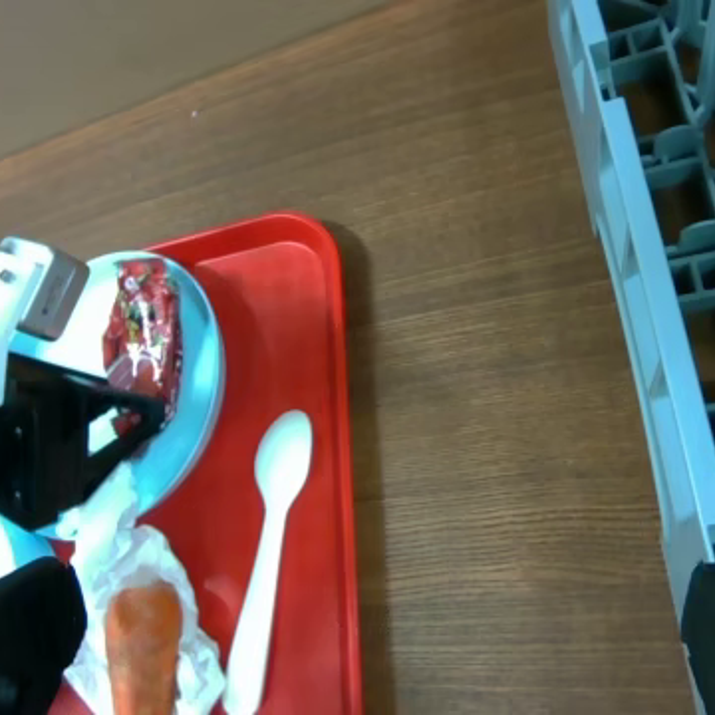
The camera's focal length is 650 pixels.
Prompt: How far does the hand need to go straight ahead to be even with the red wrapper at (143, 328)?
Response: around 28.3 cm

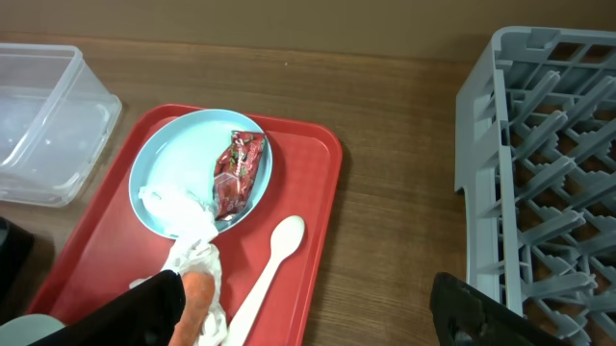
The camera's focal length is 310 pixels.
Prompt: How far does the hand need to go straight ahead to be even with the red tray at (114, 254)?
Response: around 22.2 cm

